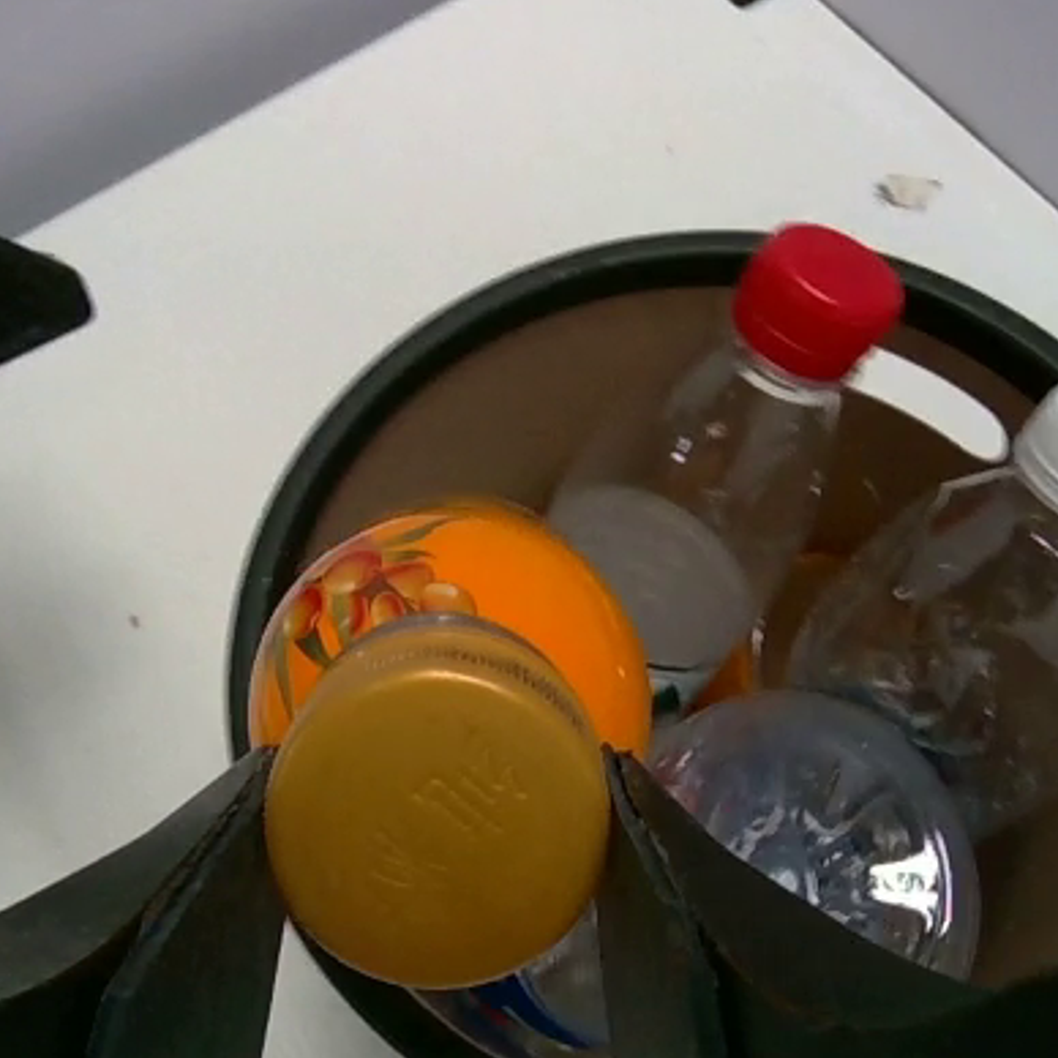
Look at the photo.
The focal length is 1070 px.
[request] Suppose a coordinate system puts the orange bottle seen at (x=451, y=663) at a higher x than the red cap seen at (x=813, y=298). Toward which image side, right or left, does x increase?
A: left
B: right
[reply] A: left
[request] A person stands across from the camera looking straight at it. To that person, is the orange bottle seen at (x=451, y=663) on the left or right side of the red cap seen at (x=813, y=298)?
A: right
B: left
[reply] A: right
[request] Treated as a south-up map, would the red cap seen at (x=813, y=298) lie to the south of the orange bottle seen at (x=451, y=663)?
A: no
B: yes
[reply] B: yes
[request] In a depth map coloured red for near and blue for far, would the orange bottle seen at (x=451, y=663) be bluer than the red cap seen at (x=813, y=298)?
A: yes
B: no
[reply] B: no
